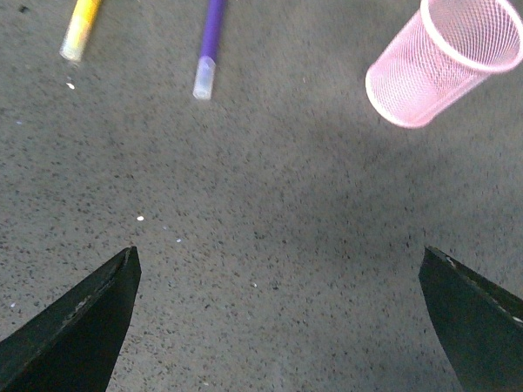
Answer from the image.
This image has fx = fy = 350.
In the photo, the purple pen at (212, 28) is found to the left of the gripper.
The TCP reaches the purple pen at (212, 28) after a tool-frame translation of 1.5 inches left, 1.4 inches up and 11.1 inches forward.
